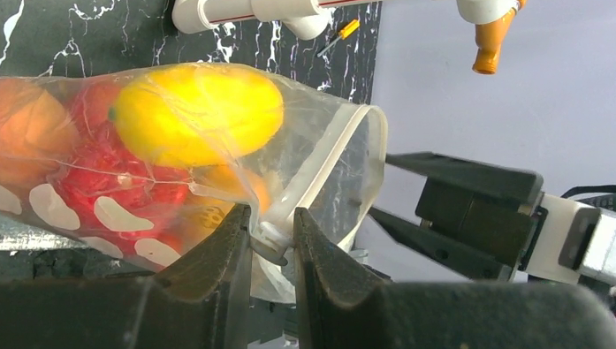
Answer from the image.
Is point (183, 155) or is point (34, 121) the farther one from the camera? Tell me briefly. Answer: Of point (183, 155) and point (34, 121), the camera is farther from point (34, 121).
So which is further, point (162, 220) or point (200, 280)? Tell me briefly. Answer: When point (162, 220) and point (200, 280) are compared by camera distance, the farther is point (162, 220).
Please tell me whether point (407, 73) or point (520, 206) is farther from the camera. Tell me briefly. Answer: Of the pair point (407, 73) and point (520, 206), the one farther out is point (407, 73).
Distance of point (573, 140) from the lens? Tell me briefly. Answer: From the viewpoint of this photo, point (573, 140) is 29.7 inches away.
